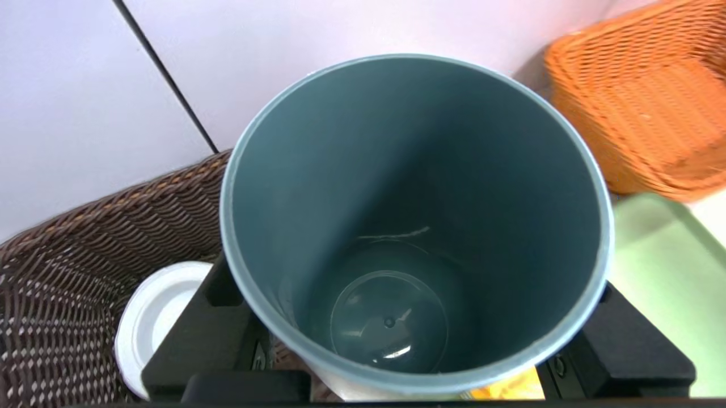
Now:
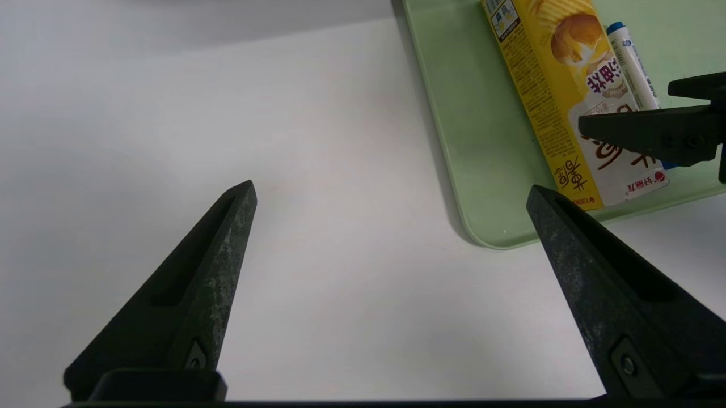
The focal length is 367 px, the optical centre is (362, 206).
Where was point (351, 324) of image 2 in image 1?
out of view
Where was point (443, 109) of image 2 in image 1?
out of view
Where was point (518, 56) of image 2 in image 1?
out of view
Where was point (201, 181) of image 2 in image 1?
out of view
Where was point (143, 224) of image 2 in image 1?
out of view
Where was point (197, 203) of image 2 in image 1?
out of view
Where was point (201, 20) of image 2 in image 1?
out of view
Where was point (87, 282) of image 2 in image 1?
out of view
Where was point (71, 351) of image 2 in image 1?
out of view
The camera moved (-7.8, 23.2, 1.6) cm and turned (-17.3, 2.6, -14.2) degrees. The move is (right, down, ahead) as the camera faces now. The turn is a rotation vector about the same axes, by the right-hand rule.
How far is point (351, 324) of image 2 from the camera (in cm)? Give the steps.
Match in image 1: out of view, so can't triangulate
Depth ≈ 29.5 cm
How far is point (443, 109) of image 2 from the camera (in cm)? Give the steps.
Match in image 1: out of view, so can't triangulate
Depth ≈ 32.4 cm
